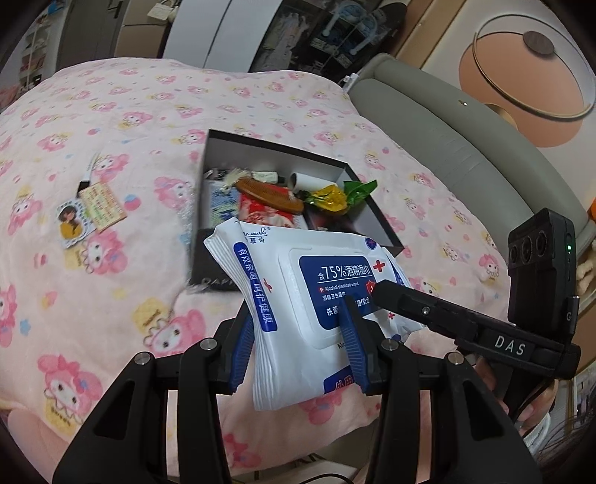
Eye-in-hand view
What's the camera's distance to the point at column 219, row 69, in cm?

143.6

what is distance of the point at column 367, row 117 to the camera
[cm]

107.0

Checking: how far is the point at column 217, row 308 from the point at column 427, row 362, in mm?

246

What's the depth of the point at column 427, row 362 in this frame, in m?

0.065

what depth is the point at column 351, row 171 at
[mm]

460

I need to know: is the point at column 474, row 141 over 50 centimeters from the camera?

yep

